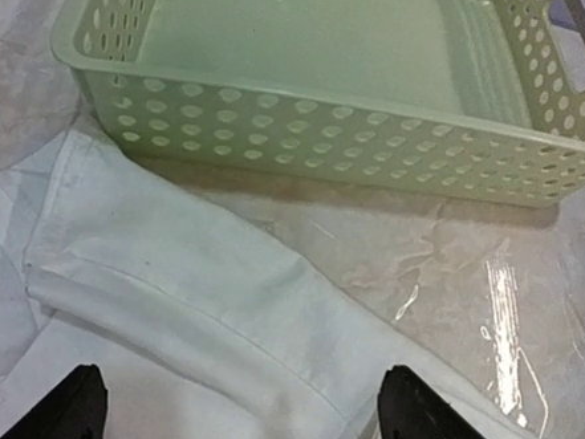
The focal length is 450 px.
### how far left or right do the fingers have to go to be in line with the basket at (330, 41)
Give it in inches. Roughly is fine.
right: 2

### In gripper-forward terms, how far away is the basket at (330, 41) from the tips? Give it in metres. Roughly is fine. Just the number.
0.23

